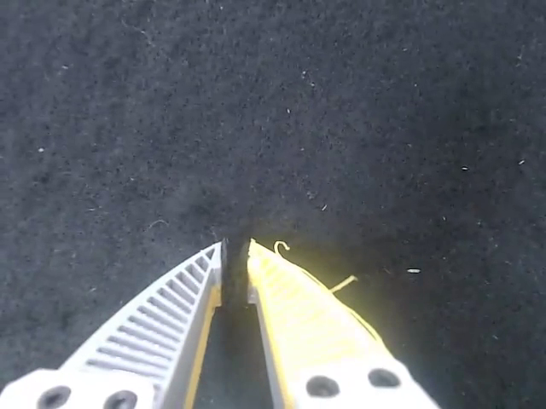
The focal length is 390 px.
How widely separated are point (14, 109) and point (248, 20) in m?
0.082

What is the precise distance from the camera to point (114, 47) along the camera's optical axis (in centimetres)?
12.8

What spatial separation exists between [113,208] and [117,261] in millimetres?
17

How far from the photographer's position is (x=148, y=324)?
92 mm

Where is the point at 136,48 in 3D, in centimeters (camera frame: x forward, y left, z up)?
(12.9, 4.2, 5.0)

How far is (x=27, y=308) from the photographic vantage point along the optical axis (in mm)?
123

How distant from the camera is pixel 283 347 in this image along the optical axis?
0.275 feet

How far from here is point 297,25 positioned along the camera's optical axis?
13.4 centimetres

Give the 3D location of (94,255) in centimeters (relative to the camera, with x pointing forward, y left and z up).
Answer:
(12.5, 5.4, -1.8)

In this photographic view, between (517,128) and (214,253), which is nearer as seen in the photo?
(214,253)

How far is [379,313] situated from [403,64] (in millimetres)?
87

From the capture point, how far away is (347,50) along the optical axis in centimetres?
13.5

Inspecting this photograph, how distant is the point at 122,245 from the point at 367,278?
0.082m

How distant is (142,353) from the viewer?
3.30 inches

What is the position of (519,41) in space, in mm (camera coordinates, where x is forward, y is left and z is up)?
(140, -93, 57)

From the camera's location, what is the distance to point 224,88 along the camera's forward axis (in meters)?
0.131

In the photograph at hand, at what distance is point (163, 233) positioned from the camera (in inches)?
5.01

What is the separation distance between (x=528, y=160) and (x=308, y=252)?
86 millimetres

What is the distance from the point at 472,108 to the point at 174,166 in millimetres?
106
